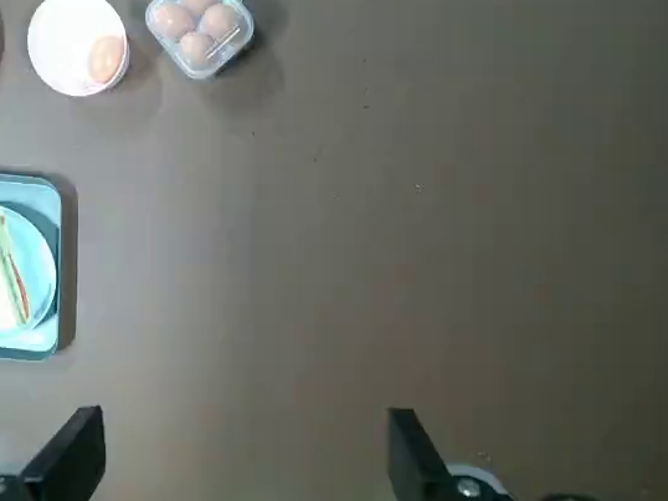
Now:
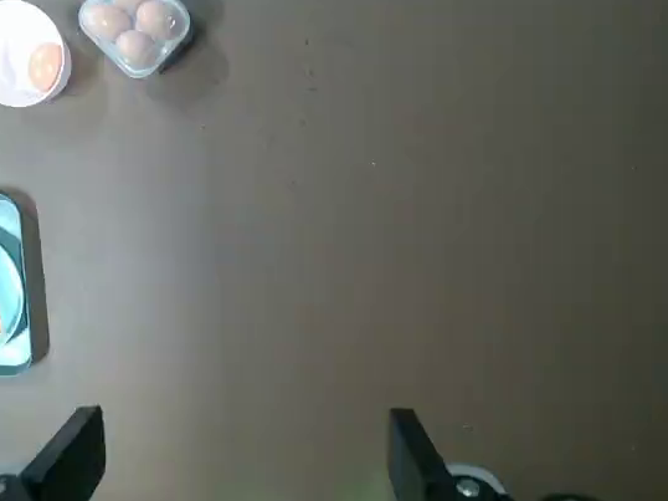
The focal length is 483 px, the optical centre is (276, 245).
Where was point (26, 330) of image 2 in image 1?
[55, 316]
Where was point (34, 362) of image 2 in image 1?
[59, 349]
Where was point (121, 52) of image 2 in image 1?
[182, 52]
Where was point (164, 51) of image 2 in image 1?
[225, 55]
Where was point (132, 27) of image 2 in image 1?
[196, 29]
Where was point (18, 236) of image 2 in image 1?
[56, 223]
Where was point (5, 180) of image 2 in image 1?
[51, 167]
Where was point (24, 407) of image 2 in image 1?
[42, 393]
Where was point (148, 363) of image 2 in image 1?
[172, 362]
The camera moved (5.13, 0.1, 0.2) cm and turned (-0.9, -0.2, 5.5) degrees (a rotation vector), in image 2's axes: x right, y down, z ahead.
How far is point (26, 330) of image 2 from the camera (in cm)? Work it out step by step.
Match in image 1: (55, 316)
Lens distortion: small
Corrected for the turn = (55, 316) rotated by (0.9, 0.2, -5.5) degrees = (65, 329)
Disparity in x = 65 - 26 = 39 px
Pixels from centre = 65 - 276 = -211 px
Depth = (focal length × move right - pixels from centre × move ahead) / disparity = (483 × 5.13 - (-211) × 0.2) / 39 = (2477.79 - (-42.2)) / 39 = 2519.99 / 39 = 64.6 cm
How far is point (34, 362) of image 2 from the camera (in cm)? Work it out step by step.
Match in image 1: (59, 349)
Lens distortion: small
Corrected for the turn = (59, 349) rotated by (0.9, 0.2, -5.5) degrees = (72, 361)
Disparity in x = 72 - 34 = 38 px
Pixels from centre = 72 - 276 = -204 px
Depth = (focal length × move right - pixels from centre × move ahead) / disparity = (483 × 5.13 - (-204) × 0.2) / 38 = (2477.79 - (-40.8)) / 38 = 2518.59 / 38 = 66.3 cm
